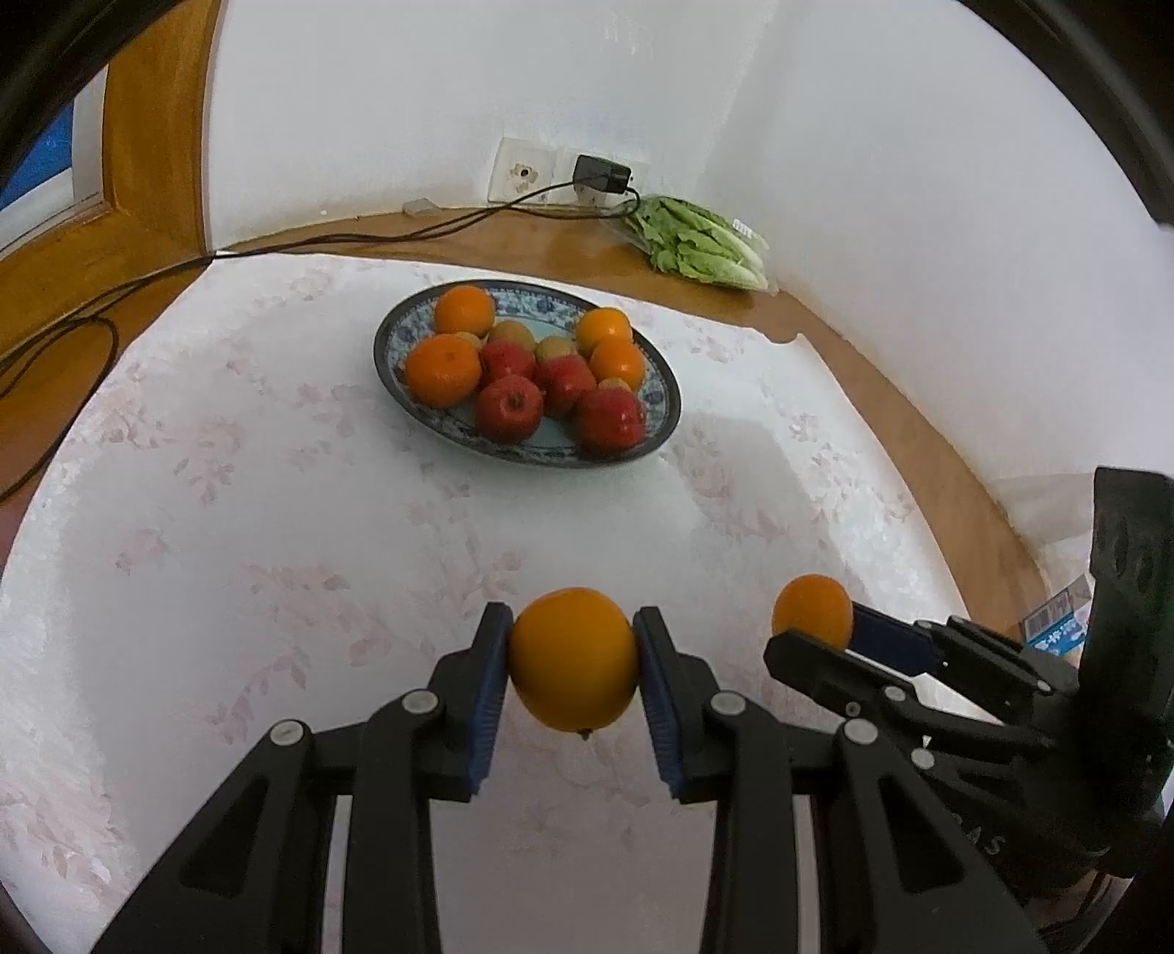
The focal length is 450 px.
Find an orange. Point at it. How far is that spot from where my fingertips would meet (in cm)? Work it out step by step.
Where the fingertips would meet: pixel (567, 619), depth ≈ 13.1 cm
Orange: pixel (572, 643), depth ≈ 10.1 cm
Forward = object depth − fingertip depth = 10.1 − 13.1 = -3.0 cm
Right of the fingertips ≈ 0.1 cm
Down from the fingertips ≈ -0.2 cm
Total distance = √(forward² + right² + down²) = √((-3.0)² + 0.1² + (-0.2)²) = 3.0 cm
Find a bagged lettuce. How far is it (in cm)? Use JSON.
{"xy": [687, 240], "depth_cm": 45.8}
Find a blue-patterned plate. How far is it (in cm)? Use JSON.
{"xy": [544, 310], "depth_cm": 29.6}
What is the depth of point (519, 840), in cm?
11.5
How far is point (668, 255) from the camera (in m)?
0.462
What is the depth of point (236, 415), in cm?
17.8
